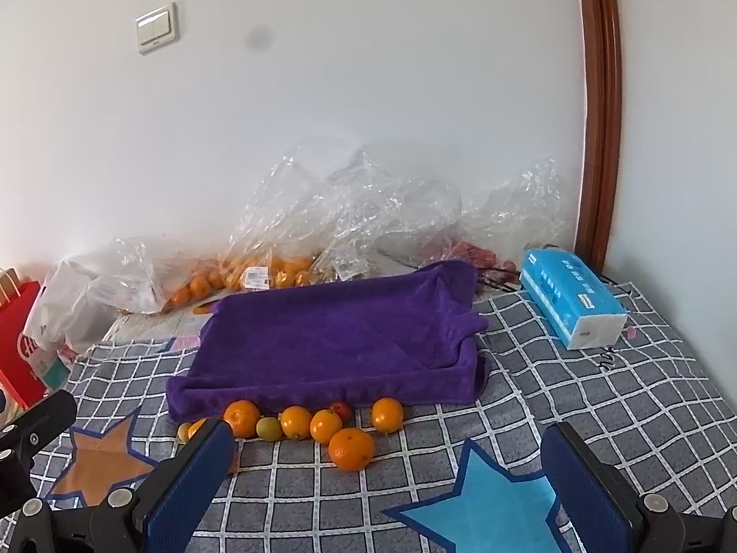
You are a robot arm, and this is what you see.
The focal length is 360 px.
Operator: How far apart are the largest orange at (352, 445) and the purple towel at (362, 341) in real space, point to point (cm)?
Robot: Straight-line distance, the largest orange at (352, 445) to the purple towel at (362, 341): 17.3 cm.
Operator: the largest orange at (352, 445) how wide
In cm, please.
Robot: To fit around the largest orange at (352, 445), the fingers should spread 4.1 cm.
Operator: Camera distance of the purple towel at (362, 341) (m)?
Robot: The distance from the camera to the purple towel at (362, 341) is 0.457 m.
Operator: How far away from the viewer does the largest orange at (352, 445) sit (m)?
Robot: Relative to the camera, the largest orange at (352, 445) sits at a depth of 0.306 m.
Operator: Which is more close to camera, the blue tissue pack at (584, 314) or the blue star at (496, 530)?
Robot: Of the blue tissue pack at (584, 314) and the blue star at (496, 530), the one in front from the camera's view is the blue star.
